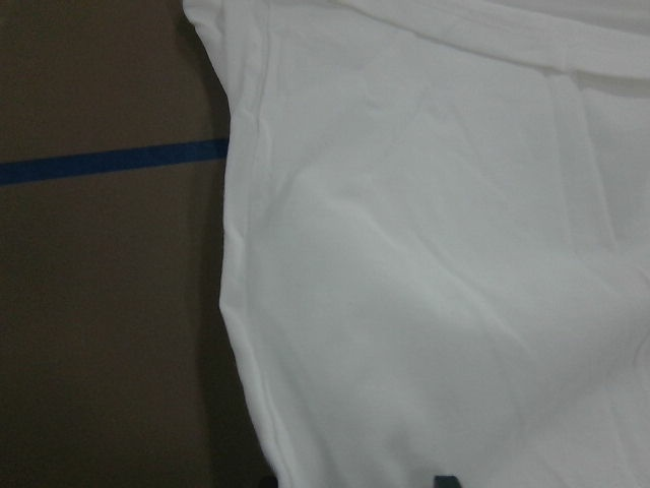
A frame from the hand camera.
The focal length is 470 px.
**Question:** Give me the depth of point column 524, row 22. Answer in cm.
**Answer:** Approx. 26.8 cm

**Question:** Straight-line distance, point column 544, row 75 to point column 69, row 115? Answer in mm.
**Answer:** Approx. 245 mm

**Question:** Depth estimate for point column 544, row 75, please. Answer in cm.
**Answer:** Approx. 26.3 cm

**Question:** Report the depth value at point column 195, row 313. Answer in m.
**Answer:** Approx. 0.192 m

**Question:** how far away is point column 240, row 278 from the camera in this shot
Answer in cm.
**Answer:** Approx. 19.4 cm

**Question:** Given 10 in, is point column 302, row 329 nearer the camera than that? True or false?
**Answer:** True

